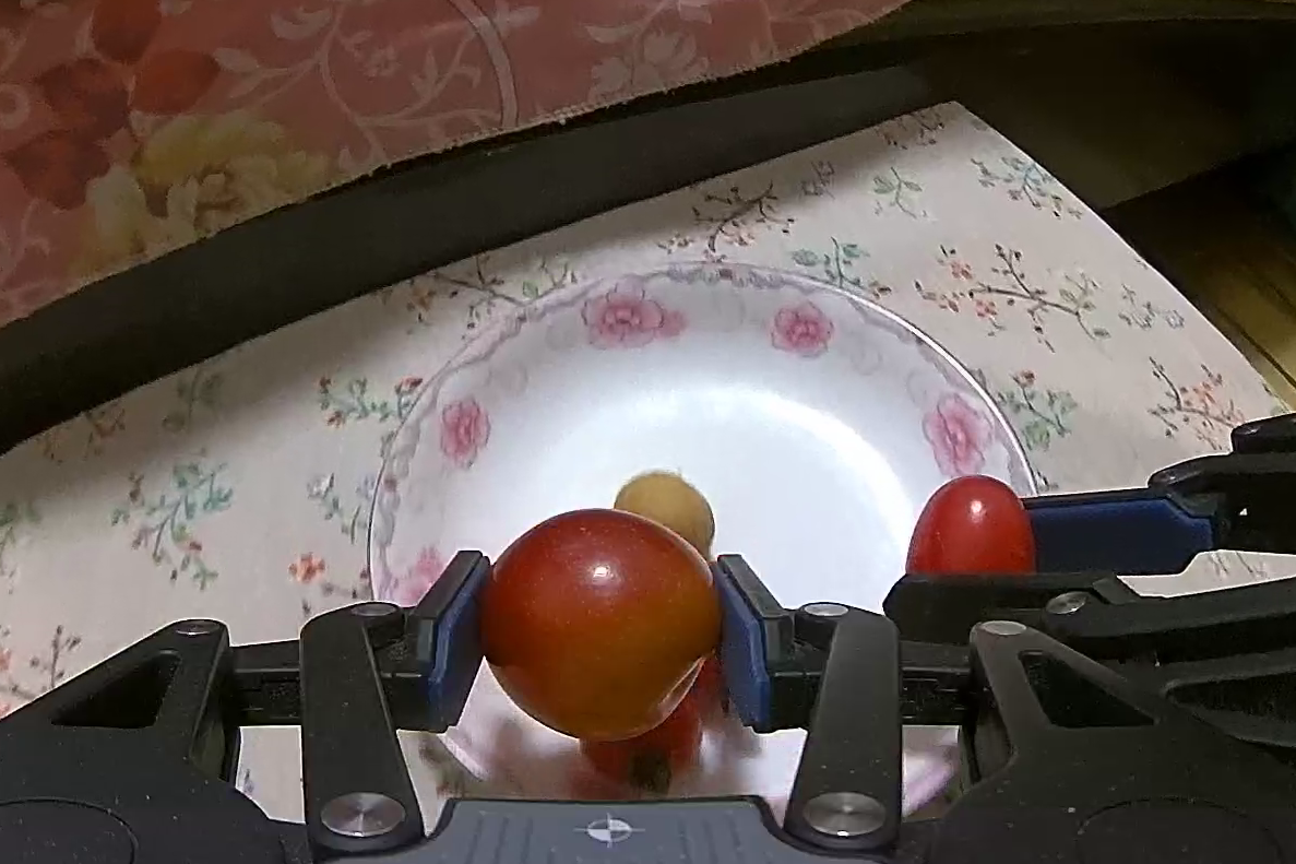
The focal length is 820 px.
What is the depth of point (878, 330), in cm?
24.8
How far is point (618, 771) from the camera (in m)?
0.168
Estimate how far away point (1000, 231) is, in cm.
32.0
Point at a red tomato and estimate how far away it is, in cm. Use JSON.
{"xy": [643, 762], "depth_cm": 16.7}
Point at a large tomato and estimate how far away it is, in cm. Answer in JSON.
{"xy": [601, 610], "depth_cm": 12.1}
